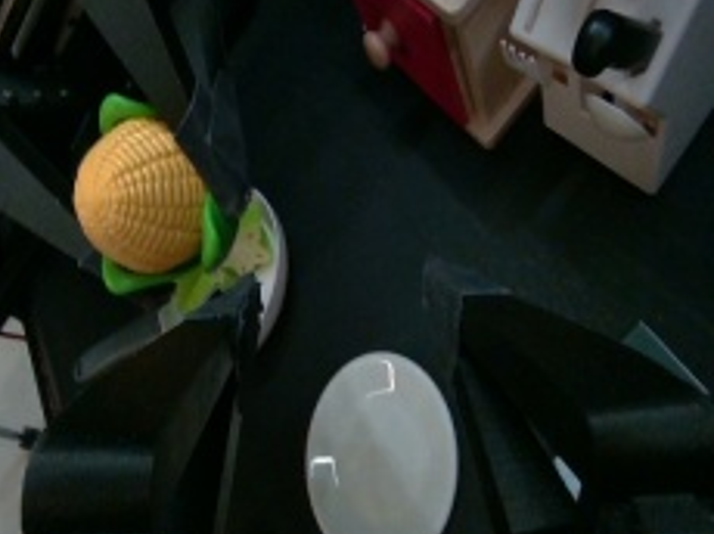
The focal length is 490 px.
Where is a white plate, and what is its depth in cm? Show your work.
Position in the image: (380, 457)
Edge pixels: (305, 464), (457, 464)
Size in pixels = 457 - 305 = 152 px
True size ~ 9.8 cm
Depth = focal length * true size / size in pixels = 490 * 9.8 / 152 = 31.6 cm
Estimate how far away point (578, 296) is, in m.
0.284
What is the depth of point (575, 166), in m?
0.310
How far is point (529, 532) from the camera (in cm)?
10.0
